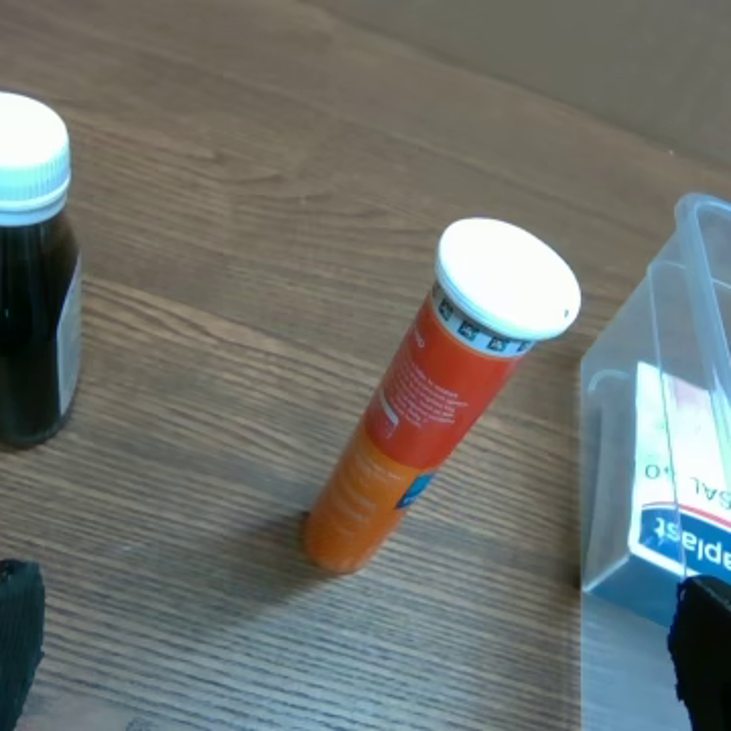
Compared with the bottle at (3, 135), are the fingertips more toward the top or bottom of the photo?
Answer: Bottom
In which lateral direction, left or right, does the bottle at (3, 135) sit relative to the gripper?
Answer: Left
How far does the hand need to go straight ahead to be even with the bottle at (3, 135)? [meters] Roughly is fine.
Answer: Approximately 0.10 m
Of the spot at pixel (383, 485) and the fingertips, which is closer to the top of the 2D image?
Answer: The spot at pixel (383, 485)
